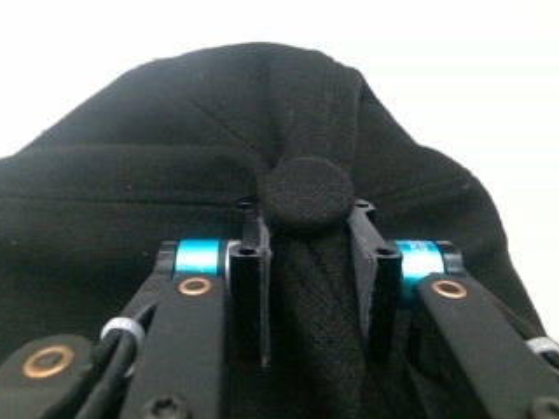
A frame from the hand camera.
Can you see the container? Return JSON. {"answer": false}
Estimate the camera's range to the top button. Report lengths in inches. Return JSON. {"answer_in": 3.9}
Could you figure out which of the point at column 187, row 91 and the point at column 147, row 224 is farther away? Return JSON. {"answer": "point at column 187, row 91"}
